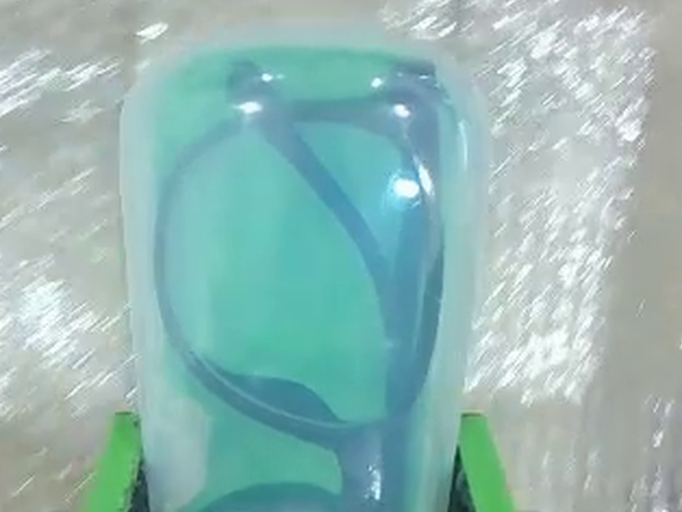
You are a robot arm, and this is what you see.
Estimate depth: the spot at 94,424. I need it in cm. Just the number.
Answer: 25.2
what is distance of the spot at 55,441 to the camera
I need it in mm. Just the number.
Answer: 252
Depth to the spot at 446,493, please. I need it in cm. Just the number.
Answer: 13.5
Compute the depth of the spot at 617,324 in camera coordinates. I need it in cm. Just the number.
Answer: 26.2
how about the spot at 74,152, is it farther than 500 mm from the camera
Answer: No
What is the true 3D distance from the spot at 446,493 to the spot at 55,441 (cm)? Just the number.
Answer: 16.7
